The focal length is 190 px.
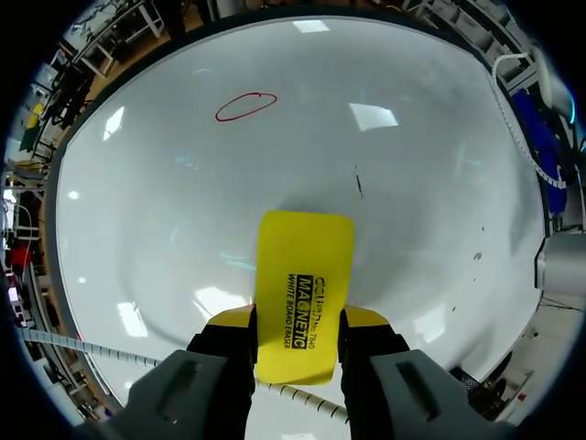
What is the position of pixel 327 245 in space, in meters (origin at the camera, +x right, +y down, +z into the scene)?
(0.015, 0.011, 0.098)

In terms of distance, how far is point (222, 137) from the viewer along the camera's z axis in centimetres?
12.7

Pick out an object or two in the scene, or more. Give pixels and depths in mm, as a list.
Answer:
- eraser (301, 284): 94 mm

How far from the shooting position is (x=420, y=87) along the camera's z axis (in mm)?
131

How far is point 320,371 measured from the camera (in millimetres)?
92

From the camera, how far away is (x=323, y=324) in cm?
9.4

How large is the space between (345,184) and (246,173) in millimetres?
67

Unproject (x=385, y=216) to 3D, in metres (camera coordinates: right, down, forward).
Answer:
(0.061, -0.005, 0.124)

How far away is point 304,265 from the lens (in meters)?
0.095

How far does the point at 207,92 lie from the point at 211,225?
0.121m

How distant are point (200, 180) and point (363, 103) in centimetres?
14.2

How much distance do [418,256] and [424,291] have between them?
30 millimetres

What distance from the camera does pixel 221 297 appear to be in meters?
0.120

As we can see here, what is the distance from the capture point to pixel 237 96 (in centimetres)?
12.9

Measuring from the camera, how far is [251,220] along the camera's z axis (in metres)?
0.123
